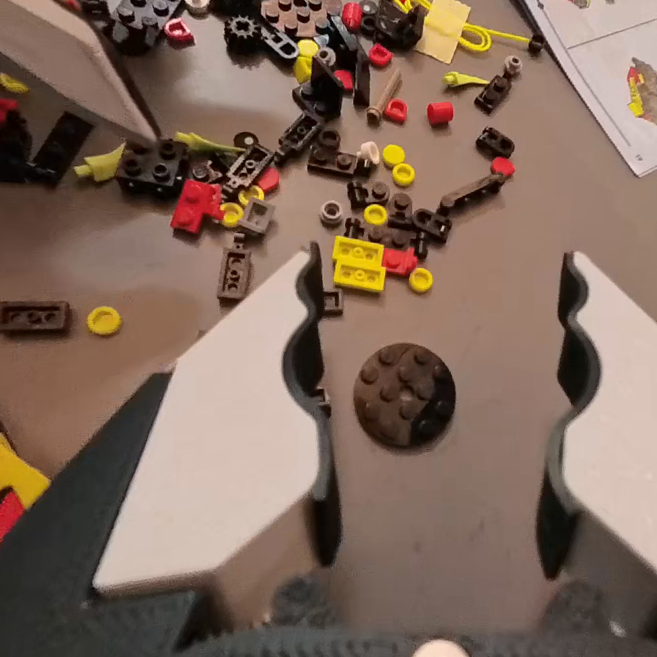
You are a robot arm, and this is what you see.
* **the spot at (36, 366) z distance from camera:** 17cm
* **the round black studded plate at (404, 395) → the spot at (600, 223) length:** 11cm
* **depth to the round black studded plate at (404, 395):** 17cm
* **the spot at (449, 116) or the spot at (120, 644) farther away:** The spot at (449, 116)
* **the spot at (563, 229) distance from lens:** 19cm
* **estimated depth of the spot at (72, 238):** 18cm
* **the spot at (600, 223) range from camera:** 19cm
